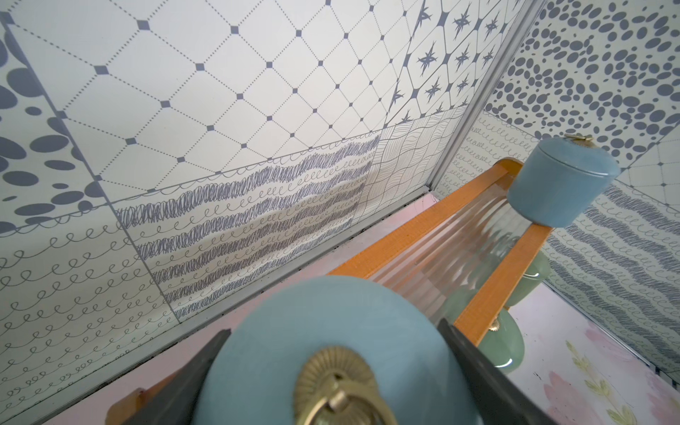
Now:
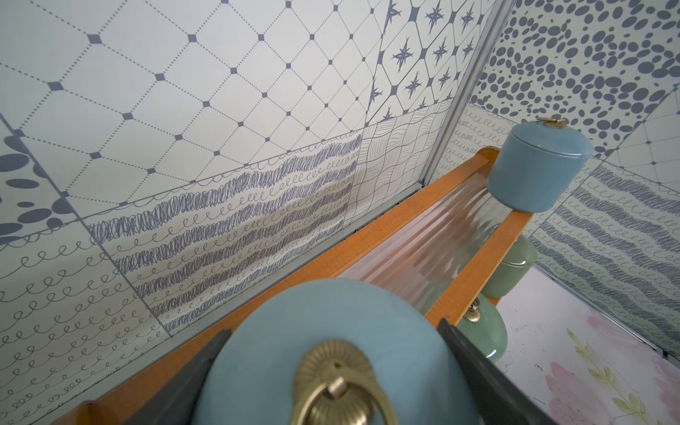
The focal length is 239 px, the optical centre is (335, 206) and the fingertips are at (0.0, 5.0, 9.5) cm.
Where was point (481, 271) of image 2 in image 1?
[506, 282]
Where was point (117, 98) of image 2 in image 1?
[157, 86]
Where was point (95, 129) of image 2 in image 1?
[134, 115]
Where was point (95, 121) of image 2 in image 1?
[135, 107]
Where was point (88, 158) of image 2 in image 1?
[124, 143]
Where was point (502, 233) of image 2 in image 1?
[523, 245]
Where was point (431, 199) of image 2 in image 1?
[454, 207]
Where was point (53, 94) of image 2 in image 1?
[98, 78]
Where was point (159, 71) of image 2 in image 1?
[200, 61]
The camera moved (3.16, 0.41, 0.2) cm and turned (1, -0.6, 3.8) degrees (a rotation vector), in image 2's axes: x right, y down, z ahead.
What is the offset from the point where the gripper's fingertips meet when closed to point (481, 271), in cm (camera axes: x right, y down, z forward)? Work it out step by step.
Same point in image 1: (506, 282)
Lens distortion: small
Corrected for the turn = (506, 282) rotated by (-1, 0.6, -3.8) degrees = (516, 275)
Parallax in x = 516 - 481 = 35 px
Pixels from centre = 516 - 335 = 181 px
Depth = (focal length * move right - pixels from centre * move ahead) / parallax = (239 * 3.16 - 181 * 0.2) / 35 = (755.24 - 36.2) / 35 = 719.04 / 35 = 20.5 cm
Right of the camera ~ 12.6 cm
Down from the camera ~ 5.2 cm
Offset = (right, down, depth) - fingertips = (12.6, 5.2, 20.5) - (0.0, 5.0, 9.5) = (12.6, 0.2, 11.0) cm
Would the fingertips close on that exact spot? no
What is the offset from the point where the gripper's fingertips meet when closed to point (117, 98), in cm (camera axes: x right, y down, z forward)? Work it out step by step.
Same point in image 1: (157, 86)
Lens distortion: small
Corrected for the turn = (157, 86) rotated by (-1, 0.6, -3.8) degrees = (155, 104)
Parallax in x = 155 - 117 = 38 px
Pixels from centre = 155 - 335 = -180 px
Depth = (focal length * move right - pixels from centre * move ahead) / parallax = (239 * 3.16 - (-180) * 0.2) / 38 = (755.24 - (-36)) / 38 = 791.24 / 38 = 20.8 cm
Right of the camera ~ -19.0 cm
Down from the camera ~ -8.8 cm
Offset = (right, down, depth) - fingertips = (-19.0, -8.8, 20.8) - (0.0, 5.0, 9.5) = (-19.0, -13.8, 11.3) cm
Would the fingertips close on that exact spot? no
